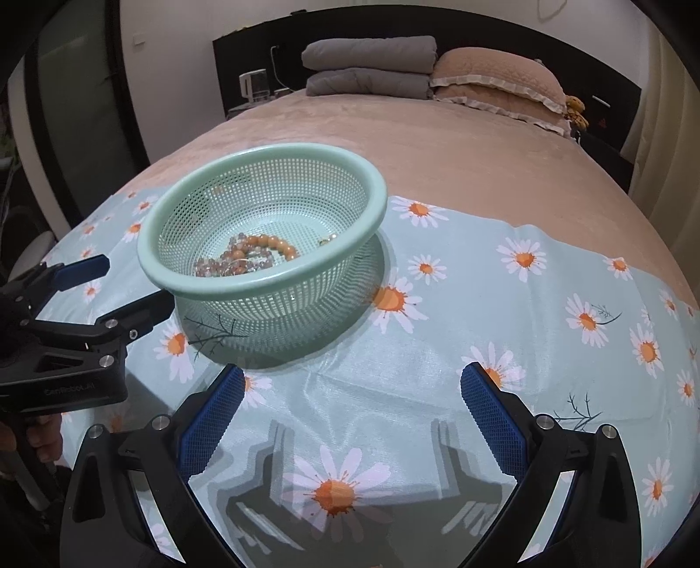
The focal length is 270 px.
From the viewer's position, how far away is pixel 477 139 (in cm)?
51.7

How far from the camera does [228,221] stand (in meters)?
0.281

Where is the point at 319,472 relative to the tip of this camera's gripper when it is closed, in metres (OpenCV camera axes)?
(-0.019, 0.074, 0.007)

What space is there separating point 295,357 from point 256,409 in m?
0.048

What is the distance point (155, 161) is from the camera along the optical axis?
131.4cm

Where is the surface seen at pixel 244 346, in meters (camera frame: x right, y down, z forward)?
(-0.081, 0.043, 0.195)

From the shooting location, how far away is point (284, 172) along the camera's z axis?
0.275 meters

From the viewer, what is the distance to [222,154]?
50.6 cm

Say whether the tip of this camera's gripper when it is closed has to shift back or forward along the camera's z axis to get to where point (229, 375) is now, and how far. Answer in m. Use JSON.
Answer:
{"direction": "back", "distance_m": 0.035}

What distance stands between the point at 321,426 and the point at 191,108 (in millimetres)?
2231

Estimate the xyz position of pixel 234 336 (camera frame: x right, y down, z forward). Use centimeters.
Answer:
(-9.2, 3.7, 20.0)

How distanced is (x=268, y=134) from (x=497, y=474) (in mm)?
741

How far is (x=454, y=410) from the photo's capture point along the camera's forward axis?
0.159 meters

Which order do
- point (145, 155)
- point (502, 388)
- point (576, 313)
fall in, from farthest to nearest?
1. point (145, 155)
2. point (576, 313)
3. point (502, 388)

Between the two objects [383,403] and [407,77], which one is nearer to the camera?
[383,403]

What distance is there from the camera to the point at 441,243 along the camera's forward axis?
263 mm

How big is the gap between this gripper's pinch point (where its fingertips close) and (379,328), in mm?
77

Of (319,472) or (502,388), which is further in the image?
(502,388)

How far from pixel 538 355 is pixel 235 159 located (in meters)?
0.348

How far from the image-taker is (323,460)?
141 millimetres

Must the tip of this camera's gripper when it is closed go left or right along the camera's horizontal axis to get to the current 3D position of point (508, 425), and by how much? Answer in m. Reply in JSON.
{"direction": "right", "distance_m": 0.050}

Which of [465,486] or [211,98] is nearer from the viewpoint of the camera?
[465,486]

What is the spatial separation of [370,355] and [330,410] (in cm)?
4.9

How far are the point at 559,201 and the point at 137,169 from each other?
2.044 metres

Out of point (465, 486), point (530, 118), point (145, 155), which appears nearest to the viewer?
point (465, 486)

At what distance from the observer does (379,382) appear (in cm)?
17.6

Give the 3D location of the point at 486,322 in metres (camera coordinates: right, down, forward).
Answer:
(0.112, 0.026, 0.199)
